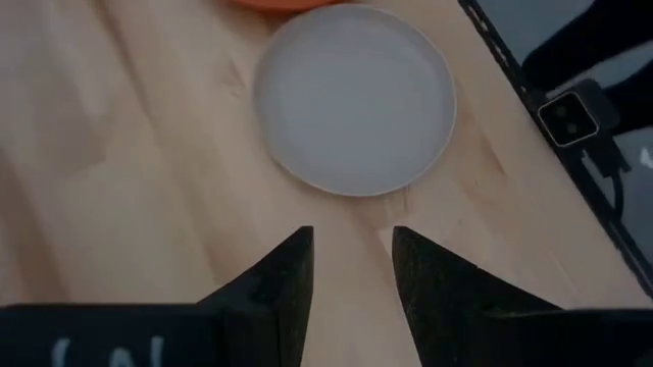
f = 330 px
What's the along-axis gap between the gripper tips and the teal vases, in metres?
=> No teal vases visible.
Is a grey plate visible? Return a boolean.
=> True
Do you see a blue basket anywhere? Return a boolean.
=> False
